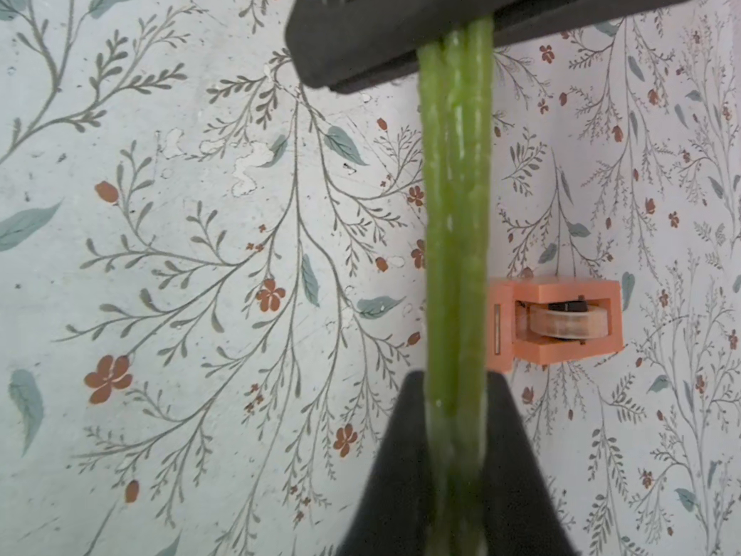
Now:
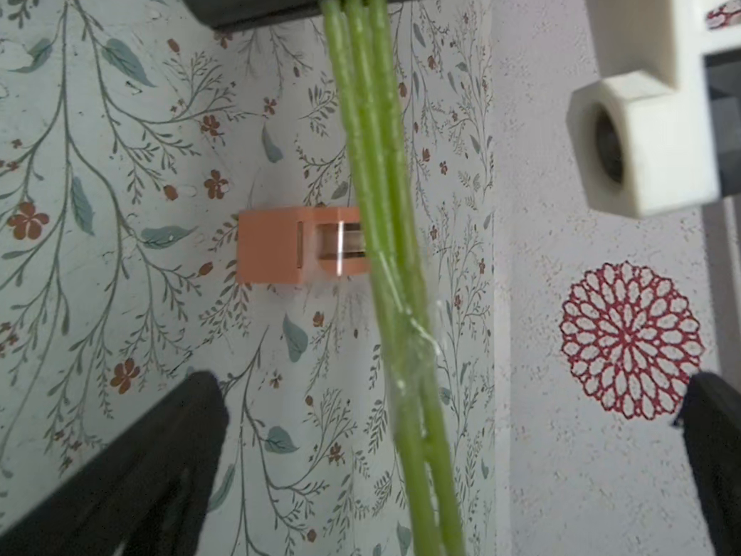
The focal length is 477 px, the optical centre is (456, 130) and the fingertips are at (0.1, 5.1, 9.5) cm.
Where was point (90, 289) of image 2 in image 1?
[317, 356]
